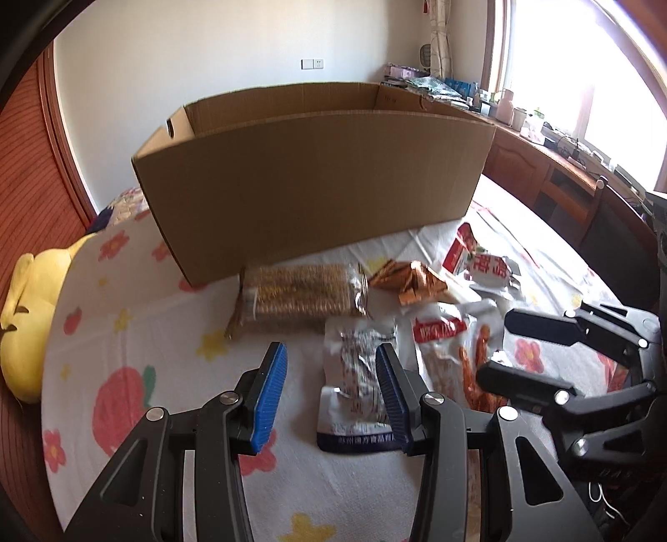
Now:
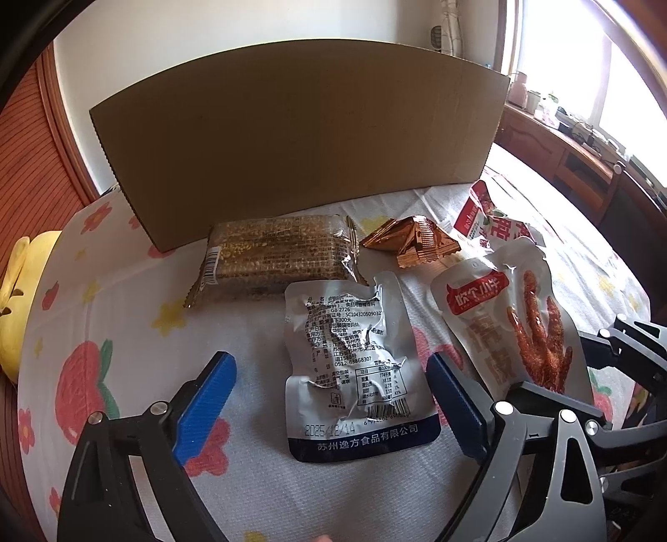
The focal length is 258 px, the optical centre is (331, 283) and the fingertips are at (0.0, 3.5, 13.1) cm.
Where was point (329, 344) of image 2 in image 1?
[356, 366]
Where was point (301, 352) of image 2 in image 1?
[335, 370]
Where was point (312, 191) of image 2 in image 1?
[326, 236]
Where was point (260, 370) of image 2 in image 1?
[296, 386]
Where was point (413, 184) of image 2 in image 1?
[408, 225]
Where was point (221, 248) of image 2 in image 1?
[258, 290]
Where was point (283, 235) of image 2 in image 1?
[309, 282]
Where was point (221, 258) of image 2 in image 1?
[258, 299]
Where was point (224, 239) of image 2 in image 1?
[258, 282]
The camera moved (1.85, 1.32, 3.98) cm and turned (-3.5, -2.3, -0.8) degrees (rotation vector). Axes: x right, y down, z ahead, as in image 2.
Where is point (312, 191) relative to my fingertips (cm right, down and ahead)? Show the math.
In image 1: (326, 236)
Lens distortion: too large to triangulate
Estimated depth ≈ 17.0 cm
Right of the camera ≈ -1.3 cm
Down from the camera ≈ -6.4 cm
From the fingertips = (right, down, depth) − fingertips = (-1.3, -6.4, 17.0) − (0.0, 3.5, 13.1) = (-1.3, -9.9, 3.9) cm
Would closing now pinch that exact spot? no
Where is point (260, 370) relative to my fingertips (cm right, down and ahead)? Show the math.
In image 1: (296, 386)
Lens distortion: small
With the camera's turn undone = (296, 386) rotated by (3.5, 2.3, 0.8) degrees = (306, 367)
Shift in x = 306 − 260 = 46 px
Pixels from centre = 306 − 331 = -25 px
Depth = (focal length × move right − pixels from centre × move ahead) / shift = (258 × 1.85 − (-25) × 3.98) / 46 = (477.3 − (-99.5)) / 46 = 576.8 / 46 = 12.5 cm
Right of the camera ≈ -3.7 cm
Down from the camera ≈ 4.5 cm
From the fingertips = (right, down, depth) − fingertips = (-3.7, 4.5, 12.5) − (0.0, 3.5, 13.1) = (-3.7, 1.0, -0.6) cm
Would closing now pinch that exact spot? maybe
